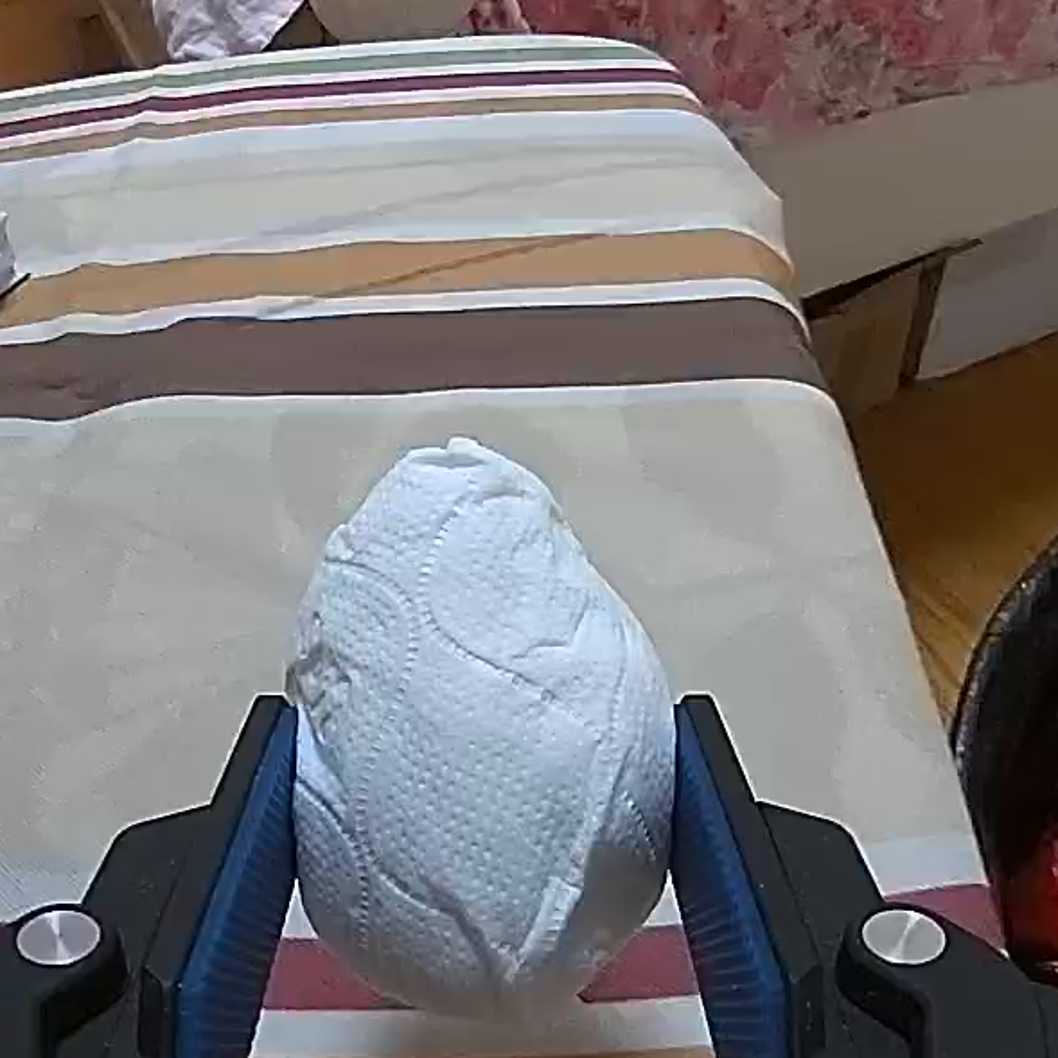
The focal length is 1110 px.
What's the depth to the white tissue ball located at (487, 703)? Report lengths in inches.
4.0
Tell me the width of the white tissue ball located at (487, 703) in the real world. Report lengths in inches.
1.5
